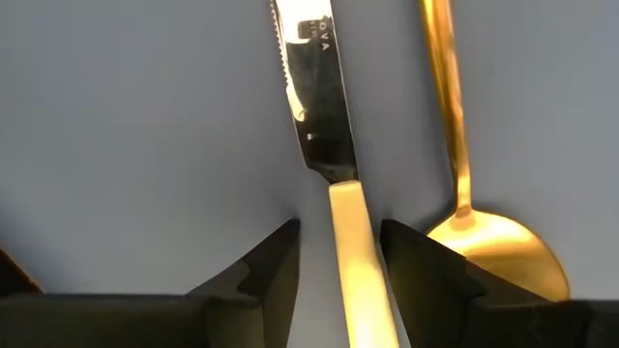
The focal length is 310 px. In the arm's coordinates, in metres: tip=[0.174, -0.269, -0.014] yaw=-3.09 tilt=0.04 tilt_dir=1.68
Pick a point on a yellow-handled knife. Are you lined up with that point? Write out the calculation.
Yellow-handled knife: at (334, 184)
Where the gripper would land: (341, 231)
Gap right in the picture ≈ -0.002 m
Gap up in the picture ≈ 0.016 m
Picture right, in the arm's axes = (cos(yaw), sin(yaw)) = (cos(-3.09), sin(-3.09)) = (-0.999, -0.052)
Picture up, in the arm's axes = (-sin(yaw), cos(yaw)) = (0.052, -0.999)
Move = gap right × picture right + gap up × picture up = -0.002 × (-0.999, -0.052) + 0.016 × (0.052, -0.999) = (0.003, -0.016) m
New position = tip + move = (0.174, -0.269) + (0.003, -0.016) = (0.177, -0.285) m
Length of the move = √(0.003² + (-0.016)²) = 0.016 m
Lined up (within 0.02 m)? 0.016 < 0.02, so yes
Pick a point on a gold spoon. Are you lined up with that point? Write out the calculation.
Gold spoon: at (464, 194)
Where the gripper would land: (341, 231)
Gap right in the picture ≈ 0.042 m
Gap up in the picture ≈ 0.013 m
Picture right, in the arm's axes = (cos(yaw), sin(yaw)) = (cos(-3.09), sin(-3.09)) = (-0.999, -0.052)
Picture up, in the arm's axes = (-sin(yaw), cos(yaw)) = (0.052, -0.999)
Move = gap right × picture right + gap up × picture up = 0.042 × (-0.999, -0.052) + 0.013 × (0.052, -0.999) = (-0.041, -0.015) m
New position = tip + move = (0.174, -0.269) + (-0.041, -0.015) = (0.133, -0.284) m
Length of the move = √((-0.041)² + (-0.015)²) = 0.044 m
Lined up (within 0.02 m)? 0.044 ≥ 0.02, so no
